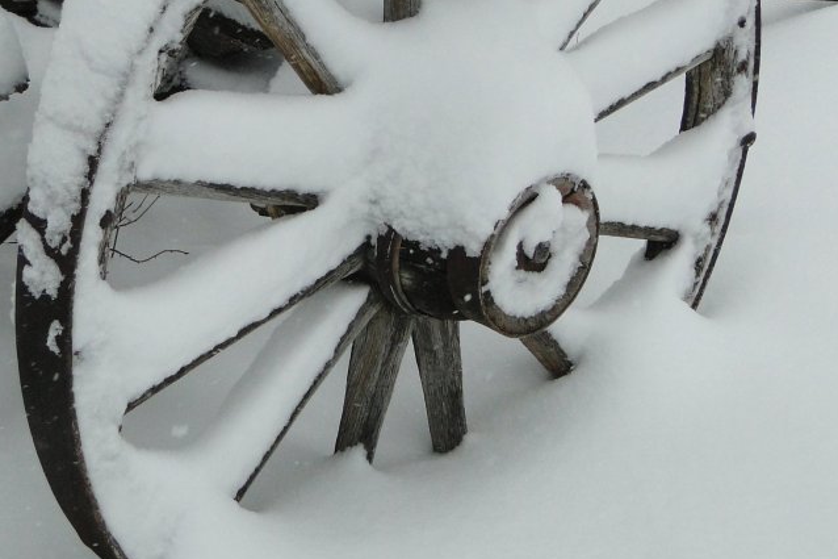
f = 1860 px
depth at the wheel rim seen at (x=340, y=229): 2.1 m
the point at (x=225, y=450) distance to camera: 2.0 m
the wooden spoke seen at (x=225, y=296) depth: 2.0 m
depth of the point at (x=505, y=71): 2.1 m
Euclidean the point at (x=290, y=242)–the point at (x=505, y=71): 0.3 m
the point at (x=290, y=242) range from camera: 2.0 m
